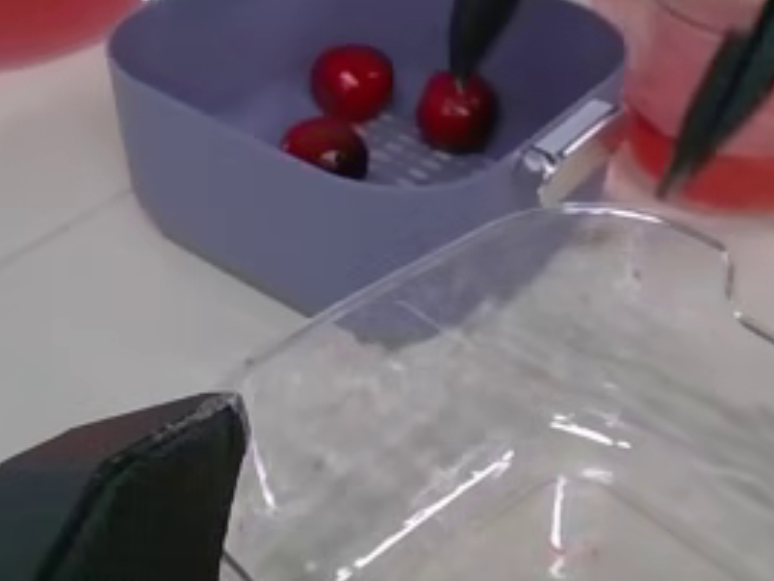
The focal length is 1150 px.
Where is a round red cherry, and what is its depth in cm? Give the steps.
Pixel: (353, 79)
Endpoints: (313, 83), (394, 83)
Size in the image = 394 − 313 = 81 px
Actual size ≈ 3.0 cm
Distance from the camera = focal length × actual size / size in the image = 1150 × 3.0 / 81 = 42.6 cm
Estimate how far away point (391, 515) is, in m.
0.299
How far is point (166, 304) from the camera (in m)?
0.359
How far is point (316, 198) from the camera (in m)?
0.323
